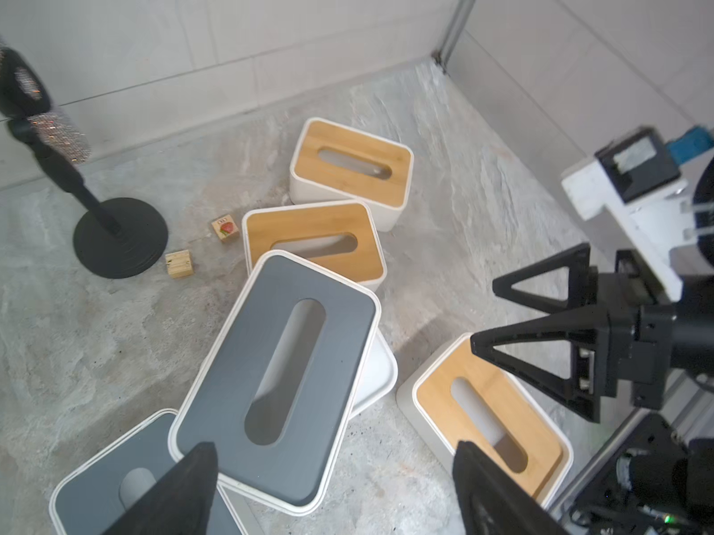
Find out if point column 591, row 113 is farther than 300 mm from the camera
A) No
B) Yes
B)
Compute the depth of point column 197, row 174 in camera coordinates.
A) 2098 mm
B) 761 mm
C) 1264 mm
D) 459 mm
D)
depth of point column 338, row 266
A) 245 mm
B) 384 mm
B)
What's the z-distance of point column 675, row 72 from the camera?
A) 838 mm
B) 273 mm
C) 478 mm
C)
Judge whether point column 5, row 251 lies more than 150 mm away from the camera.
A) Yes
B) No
A)
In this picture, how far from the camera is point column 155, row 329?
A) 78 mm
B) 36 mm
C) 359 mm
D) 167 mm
C)
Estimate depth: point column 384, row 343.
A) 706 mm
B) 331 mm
B)
